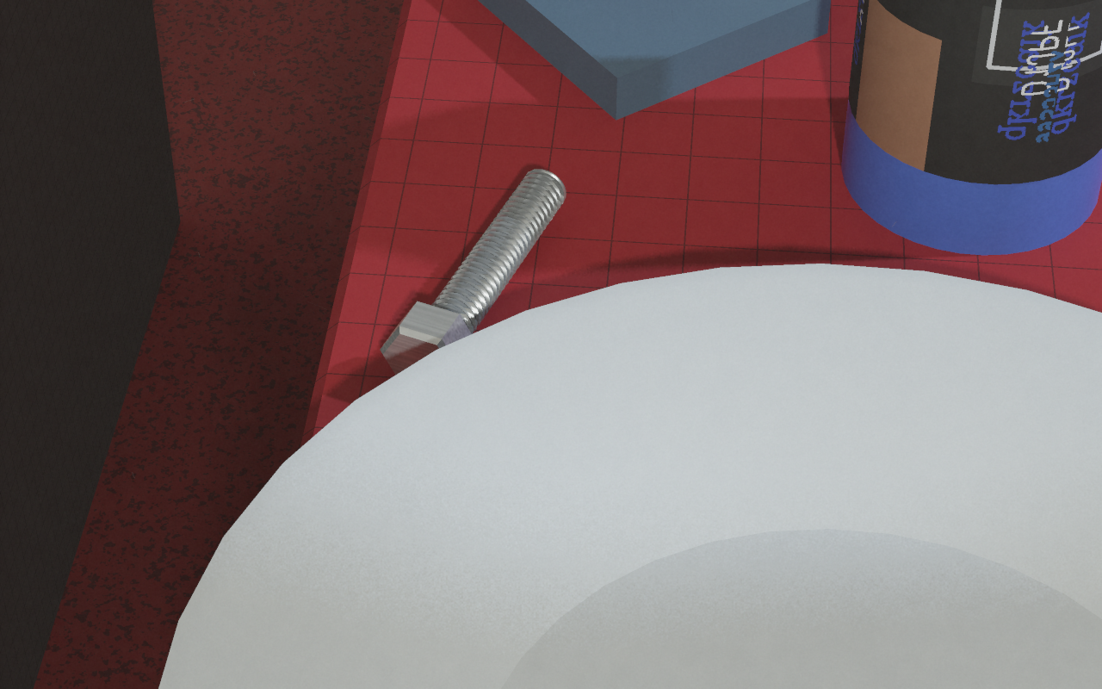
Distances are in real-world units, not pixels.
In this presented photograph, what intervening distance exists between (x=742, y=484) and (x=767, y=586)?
0.057ft

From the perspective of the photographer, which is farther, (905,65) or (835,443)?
(905,65)

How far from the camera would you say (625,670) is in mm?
327

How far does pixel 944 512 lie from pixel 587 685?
2.37 inches

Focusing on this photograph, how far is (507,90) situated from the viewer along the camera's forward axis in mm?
432

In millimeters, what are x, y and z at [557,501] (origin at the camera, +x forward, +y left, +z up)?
(343, -1, -22)

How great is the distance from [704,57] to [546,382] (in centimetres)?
10.2

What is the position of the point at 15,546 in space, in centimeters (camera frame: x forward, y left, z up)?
(116.8, 26.0, -9.8)

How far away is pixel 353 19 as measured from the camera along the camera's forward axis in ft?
5.43

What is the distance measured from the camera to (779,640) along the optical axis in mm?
331

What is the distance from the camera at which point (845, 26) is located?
17.61 inches

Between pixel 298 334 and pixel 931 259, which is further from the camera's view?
pixel 298 334

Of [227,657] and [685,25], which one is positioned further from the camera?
[685,25]

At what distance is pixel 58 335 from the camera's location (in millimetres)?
1223

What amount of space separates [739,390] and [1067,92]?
75 millimetres

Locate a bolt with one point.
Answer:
[479, 274]

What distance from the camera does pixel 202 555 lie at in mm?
1284

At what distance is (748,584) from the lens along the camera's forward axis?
33.9 centimetres
